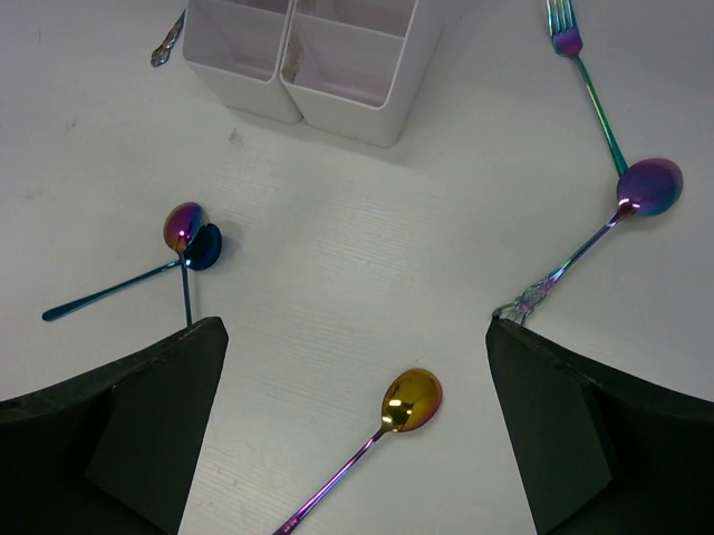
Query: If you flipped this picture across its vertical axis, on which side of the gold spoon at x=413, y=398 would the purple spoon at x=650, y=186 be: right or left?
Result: left
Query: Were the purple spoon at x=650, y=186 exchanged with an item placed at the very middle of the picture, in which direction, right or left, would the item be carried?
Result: right
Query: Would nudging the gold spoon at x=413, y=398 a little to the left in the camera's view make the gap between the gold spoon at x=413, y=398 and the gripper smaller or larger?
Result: smaller
